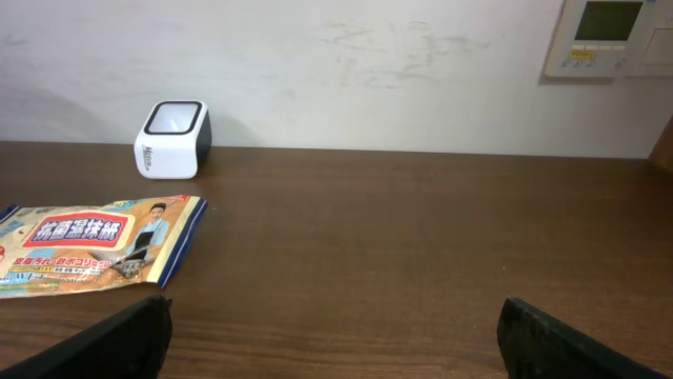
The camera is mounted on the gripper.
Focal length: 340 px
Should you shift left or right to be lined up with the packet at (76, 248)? left
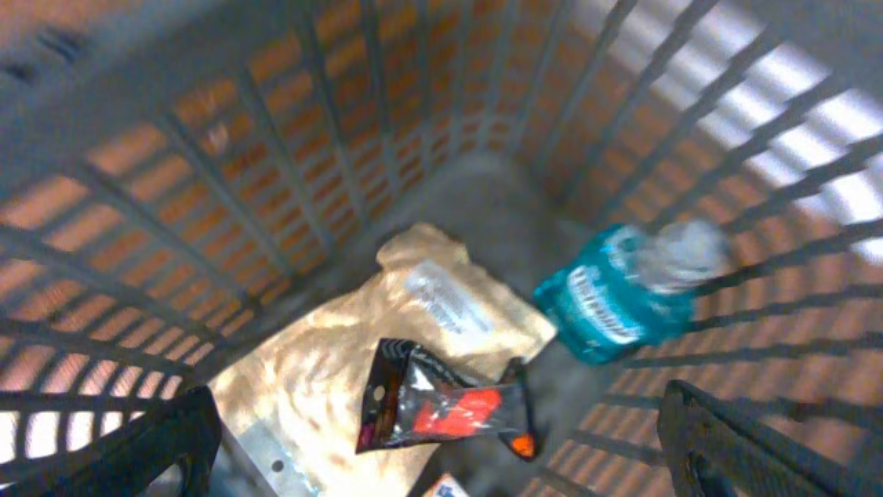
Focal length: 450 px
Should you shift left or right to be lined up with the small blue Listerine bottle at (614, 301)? right
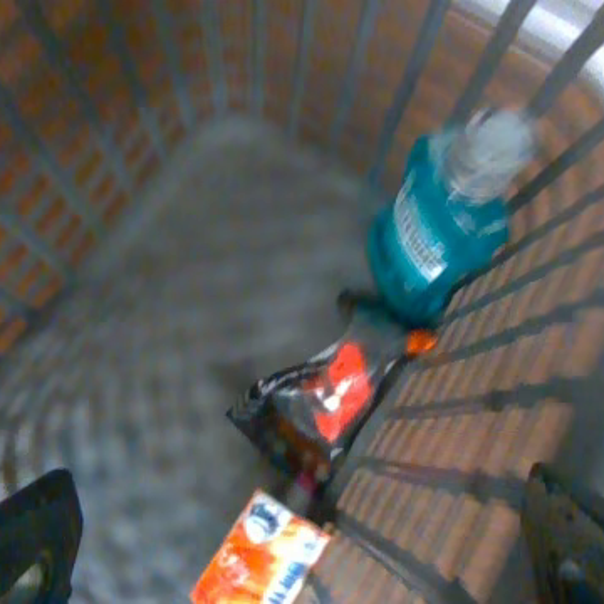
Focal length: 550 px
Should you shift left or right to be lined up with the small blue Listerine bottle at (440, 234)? right
